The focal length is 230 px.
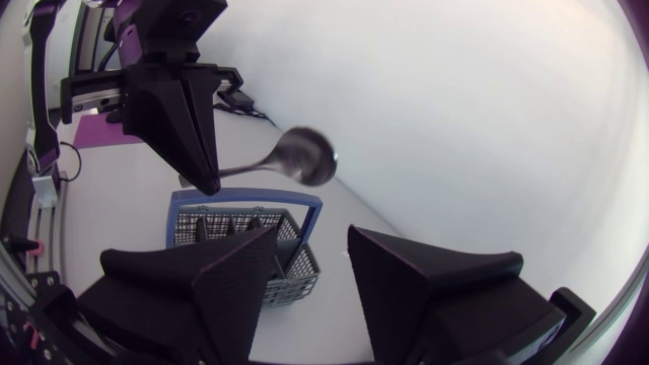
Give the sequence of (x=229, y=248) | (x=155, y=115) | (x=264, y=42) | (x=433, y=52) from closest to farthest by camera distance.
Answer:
1. (x=229, y=248)
2. (x=155, y=115)
3. (x=433, y=52)
4. (x=264, y=42)

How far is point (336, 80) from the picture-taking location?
862mm

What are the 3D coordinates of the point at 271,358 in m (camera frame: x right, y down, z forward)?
(-0.070, 0.299, 0.273)

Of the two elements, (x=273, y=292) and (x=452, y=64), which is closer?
(x=273, y=292)

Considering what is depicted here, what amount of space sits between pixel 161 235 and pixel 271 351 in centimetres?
29.9

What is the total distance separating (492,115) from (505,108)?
0.162 ft

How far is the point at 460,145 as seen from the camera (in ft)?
1.936

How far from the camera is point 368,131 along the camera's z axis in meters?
0.797

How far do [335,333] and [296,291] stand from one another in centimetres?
12.9

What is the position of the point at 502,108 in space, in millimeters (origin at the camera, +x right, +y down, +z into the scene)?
(541, -179, 486)

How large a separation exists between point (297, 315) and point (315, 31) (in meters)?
1.037

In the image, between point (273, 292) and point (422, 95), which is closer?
point (273, 292)

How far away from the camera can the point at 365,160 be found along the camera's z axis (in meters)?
0.814

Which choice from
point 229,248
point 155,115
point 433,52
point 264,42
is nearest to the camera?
point 229,248

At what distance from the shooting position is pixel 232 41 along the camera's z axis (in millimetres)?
1368

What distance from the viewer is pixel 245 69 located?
1270 millimetres

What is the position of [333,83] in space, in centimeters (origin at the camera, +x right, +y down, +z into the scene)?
(7.2, -34.8, 87.2)

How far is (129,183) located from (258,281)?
53.6cm

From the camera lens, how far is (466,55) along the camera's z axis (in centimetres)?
52.9

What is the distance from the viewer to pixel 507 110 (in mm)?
475

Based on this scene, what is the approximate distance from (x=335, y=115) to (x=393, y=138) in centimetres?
26.1

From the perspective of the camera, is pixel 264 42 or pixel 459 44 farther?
pixel 264 42

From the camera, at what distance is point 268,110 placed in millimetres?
1147
